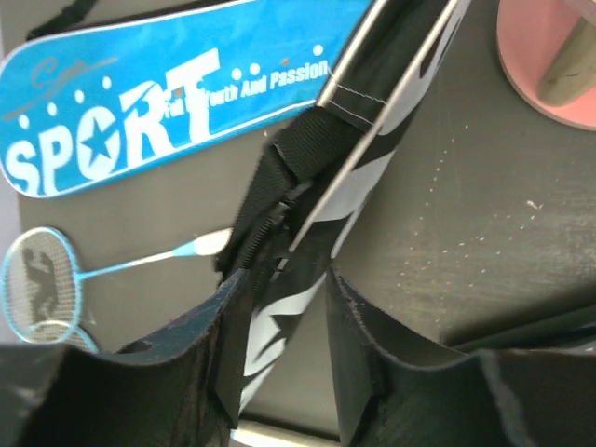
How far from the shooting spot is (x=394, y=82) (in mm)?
134

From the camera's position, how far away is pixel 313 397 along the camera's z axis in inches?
16.30

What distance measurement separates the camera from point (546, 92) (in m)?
0.262

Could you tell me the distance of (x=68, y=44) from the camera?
51.7cm

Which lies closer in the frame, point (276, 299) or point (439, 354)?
point (439, 354)

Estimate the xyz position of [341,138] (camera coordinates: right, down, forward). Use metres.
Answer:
(0.017, -0.034, 0.143)

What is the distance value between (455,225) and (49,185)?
23.01 inches

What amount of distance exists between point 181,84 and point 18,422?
0.471 meters

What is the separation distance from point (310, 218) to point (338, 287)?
49mm

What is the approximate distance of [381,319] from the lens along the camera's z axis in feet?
0.307

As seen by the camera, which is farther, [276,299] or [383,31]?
[276,299]

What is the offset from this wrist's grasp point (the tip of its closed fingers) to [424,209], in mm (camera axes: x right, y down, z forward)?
(123, -37, 196)

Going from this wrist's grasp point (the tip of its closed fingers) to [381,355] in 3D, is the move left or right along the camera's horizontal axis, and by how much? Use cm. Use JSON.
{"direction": "right", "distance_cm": 1.9}

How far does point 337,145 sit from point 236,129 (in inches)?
11.57

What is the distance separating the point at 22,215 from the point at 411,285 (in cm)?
65.6

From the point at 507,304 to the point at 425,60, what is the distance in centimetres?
26.6

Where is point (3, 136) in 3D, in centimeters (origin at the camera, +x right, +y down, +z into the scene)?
(-49.7, -15.2, 60.8)

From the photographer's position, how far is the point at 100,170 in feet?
1.687

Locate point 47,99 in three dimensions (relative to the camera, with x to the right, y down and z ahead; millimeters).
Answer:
(-386, -197, 557)

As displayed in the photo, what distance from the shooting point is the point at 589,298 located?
11.61 inches

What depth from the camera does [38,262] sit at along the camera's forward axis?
607 mm

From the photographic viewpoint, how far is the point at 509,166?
0.312 m

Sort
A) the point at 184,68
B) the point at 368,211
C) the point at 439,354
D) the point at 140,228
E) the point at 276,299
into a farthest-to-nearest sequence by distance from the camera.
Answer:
the point at 140,228, the point at 184,68, the point at 368,211, the point at 276,299, the point at 439,354

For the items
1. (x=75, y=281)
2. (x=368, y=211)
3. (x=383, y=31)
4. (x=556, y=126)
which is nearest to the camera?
(x=383, y=31)

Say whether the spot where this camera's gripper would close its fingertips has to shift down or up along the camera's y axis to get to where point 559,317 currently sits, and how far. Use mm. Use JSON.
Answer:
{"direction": "down", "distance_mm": 53}

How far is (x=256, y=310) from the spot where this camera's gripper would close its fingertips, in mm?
53

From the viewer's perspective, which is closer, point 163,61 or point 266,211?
point 266,211
